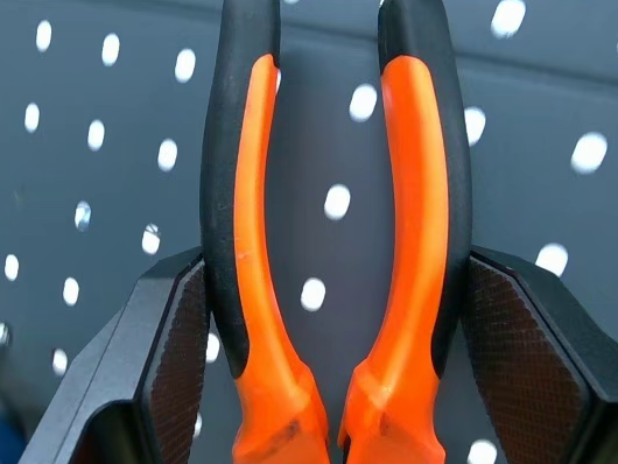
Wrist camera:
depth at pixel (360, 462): 3.5 inches
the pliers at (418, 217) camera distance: 3.4 inches
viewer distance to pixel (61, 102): 5.0 inches
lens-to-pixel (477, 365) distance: 3.4 inches
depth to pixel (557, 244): 4.0 inches
